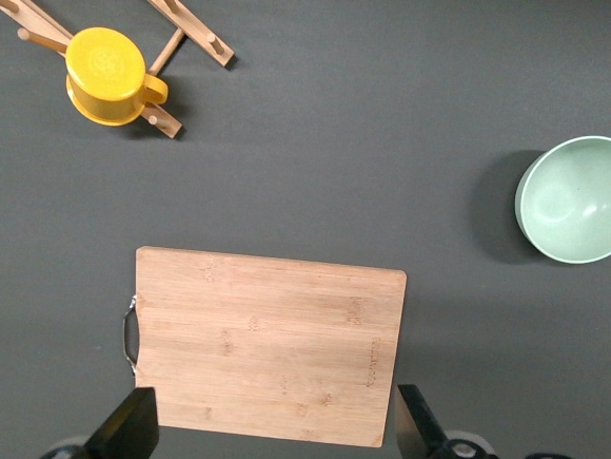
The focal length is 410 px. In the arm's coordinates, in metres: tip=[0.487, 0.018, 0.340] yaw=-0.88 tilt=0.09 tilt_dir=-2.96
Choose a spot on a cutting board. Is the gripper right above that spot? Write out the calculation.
Cutting board: at (259, 347)
Where the gripper would land: (306, 264)
Error right in the image ~ -0.061 m
Error up in the image ~ -0.107 m
Image right, in the arm's axes = (cos(yaw), sin(yaw)) = (cos(-0.88), sin(-0.88)) = (0.637, -0.771)
Image up, in the arm's axes = (-sin(yaw), cos(yaw)) = (0.771, 0.637)
Move = error right * image right + error up * image up = -0.061 * (0.637, -0.771) + (-0.107) * (0.771, 0.637) = (-0.121, -0.021) m
Target = tip + move = (0.487, 0.018) + (-0.121, -0.021) = (0.366, -0.003) m
Distance to move = sqrt((-0.121)**2 + (-0.021)**2) = 0.123 m
Lined up (within 0.02 m)? 0.123 >= 0.02, so no
